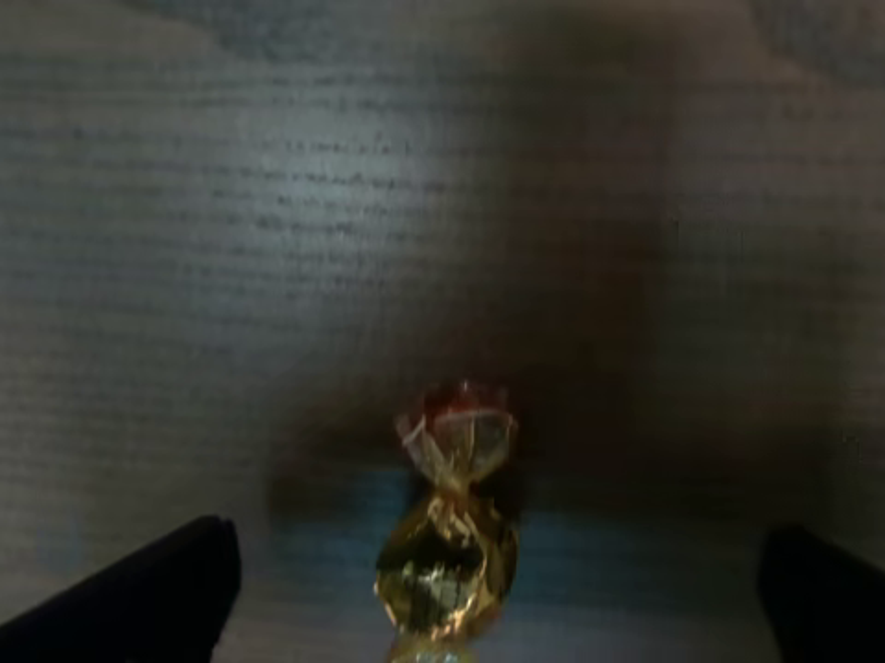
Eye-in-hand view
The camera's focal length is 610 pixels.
depth of the gold-wrapped candy near (x=448, y=549) (millimeters) = 92
left/right shift for the gold-wrapped candy near (x=448, y=549) (millimeters; use signs: + is right) = -9
